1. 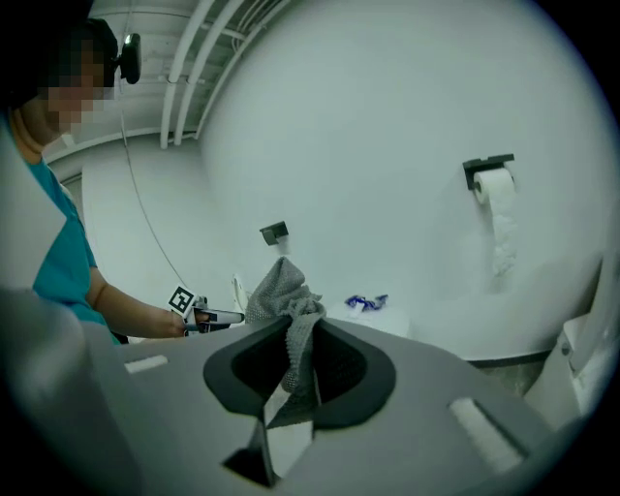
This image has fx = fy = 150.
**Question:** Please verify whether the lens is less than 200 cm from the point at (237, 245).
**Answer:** Yes.

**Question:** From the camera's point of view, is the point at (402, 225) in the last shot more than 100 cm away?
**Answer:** No.

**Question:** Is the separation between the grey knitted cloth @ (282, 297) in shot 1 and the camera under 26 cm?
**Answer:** Yes.

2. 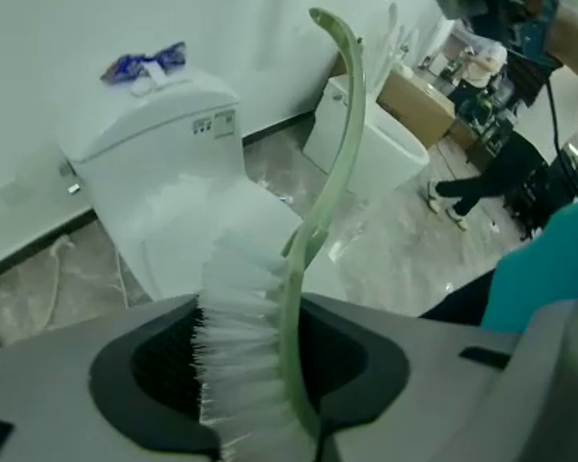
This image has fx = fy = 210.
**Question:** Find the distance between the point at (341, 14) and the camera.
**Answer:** I'd estimate 77.0 cm.

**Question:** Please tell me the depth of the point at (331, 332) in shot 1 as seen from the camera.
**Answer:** I'd say 8.0 cm.

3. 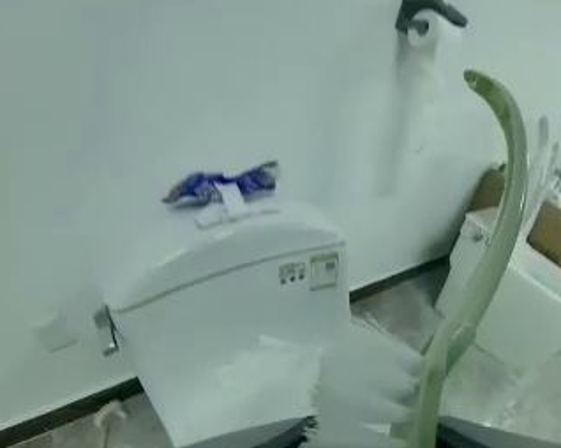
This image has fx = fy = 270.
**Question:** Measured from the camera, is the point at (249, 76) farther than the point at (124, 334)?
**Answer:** Yes.

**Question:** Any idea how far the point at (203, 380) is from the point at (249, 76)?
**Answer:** 56.5 cm or so.

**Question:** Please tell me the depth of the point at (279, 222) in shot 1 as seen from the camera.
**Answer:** Roughly 95.0 cm from the viewpoint.

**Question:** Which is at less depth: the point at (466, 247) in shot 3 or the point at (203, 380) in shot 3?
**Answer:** The closer one is the point at (203, 380) in shot 3.

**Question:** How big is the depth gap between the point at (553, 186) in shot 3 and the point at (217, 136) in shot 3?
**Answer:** 25.2 cm.

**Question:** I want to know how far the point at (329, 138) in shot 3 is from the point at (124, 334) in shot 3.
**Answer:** Best guess: 60.5 cm.

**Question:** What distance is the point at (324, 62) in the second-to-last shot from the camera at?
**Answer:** Looks like 103.6 cm.

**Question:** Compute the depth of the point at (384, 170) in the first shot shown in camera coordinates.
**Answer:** 51.5 cm or so.

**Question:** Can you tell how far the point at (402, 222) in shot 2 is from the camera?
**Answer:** Looks like 139.8 cm.

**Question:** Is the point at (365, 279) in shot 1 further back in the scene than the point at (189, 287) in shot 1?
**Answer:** No.

